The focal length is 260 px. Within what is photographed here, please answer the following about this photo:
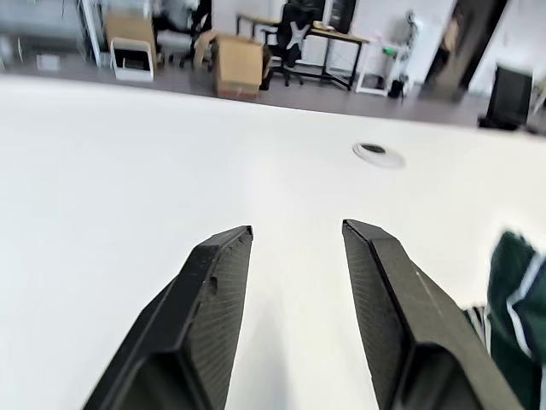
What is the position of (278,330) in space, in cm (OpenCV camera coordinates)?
(-0.3, 6.5, 15.1)

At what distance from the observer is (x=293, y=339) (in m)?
0.149

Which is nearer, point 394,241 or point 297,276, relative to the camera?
point 394,241

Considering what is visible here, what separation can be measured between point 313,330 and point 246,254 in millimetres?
85

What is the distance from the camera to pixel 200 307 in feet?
0.190

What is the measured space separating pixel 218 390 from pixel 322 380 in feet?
0.292

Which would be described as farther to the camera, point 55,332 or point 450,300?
point 55,332

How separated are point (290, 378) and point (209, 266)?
0.325ft

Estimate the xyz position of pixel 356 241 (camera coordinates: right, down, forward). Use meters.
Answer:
(0.023, 0.007, 0.082)

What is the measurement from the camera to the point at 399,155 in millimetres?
395

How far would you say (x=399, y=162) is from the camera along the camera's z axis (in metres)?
0.376

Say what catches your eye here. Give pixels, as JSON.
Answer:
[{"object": "shirt", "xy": [516, 325]}]

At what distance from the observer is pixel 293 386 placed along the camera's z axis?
0.131 meters

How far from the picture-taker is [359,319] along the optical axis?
0.260 ft

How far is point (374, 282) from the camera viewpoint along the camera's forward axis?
0.216 ft

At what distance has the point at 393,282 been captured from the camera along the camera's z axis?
6.0 cm

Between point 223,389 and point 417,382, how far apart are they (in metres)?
0.047
